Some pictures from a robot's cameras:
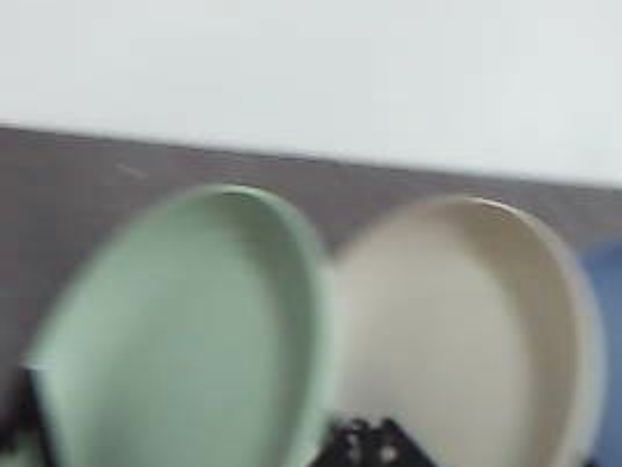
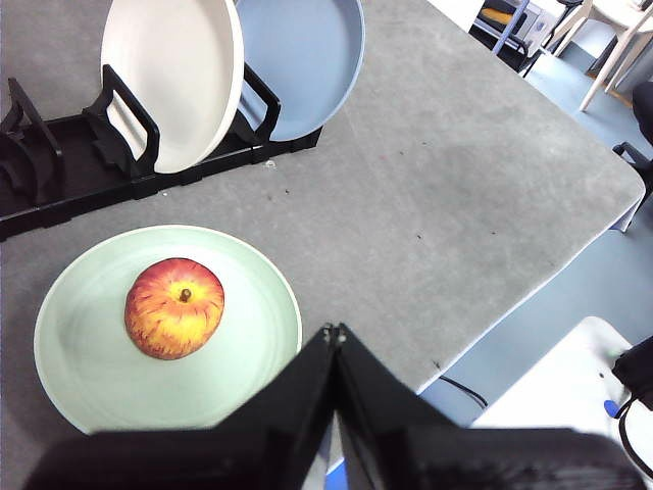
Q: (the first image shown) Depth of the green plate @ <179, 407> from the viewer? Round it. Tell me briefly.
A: 47cm or so.
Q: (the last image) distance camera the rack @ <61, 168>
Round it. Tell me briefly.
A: It's 39cm away.
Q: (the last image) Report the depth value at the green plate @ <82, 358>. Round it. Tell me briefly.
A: Close to 35cm.
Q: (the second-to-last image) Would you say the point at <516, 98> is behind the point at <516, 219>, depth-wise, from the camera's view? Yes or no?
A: yes
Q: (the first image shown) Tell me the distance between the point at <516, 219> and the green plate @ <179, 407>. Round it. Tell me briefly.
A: Estimated: 18cm.
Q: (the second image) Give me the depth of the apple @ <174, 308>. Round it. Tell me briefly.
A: Somewhere near 33cm.
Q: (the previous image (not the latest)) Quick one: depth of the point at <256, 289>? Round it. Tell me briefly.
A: 46cm.
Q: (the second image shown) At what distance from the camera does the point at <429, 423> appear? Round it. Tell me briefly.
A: Looks like 8cm.
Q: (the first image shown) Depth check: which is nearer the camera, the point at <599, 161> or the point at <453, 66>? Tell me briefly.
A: The closer one is the point at <453, 66>.
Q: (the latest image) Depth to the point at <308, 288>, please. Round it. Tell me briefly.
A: It's roughly 46cm from the lens.
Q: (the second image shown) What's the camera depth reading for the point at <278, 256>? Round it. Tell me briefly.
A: The camera is 47cm from the point at <278, 256>.
